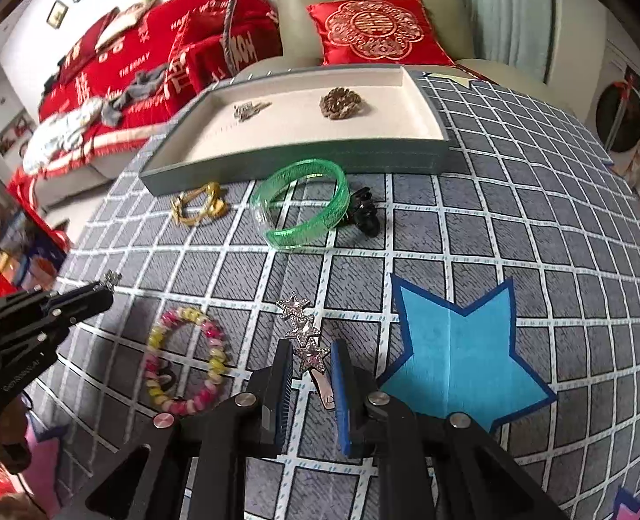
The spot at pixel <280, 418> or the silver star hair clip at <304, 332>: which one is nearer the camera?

the spot at pixel <280, 418>

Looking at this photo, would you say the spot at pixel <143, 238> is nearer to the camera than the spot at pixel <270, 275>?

no

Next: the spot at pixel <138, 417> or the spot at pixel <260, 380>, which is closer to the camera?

the spot at pixel <260, 380>

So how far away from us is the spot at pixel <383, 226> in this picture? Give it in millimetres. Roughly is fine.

about 183 mm

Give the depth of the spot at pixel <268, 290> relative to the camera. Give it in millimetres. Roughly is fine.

about 168 mm

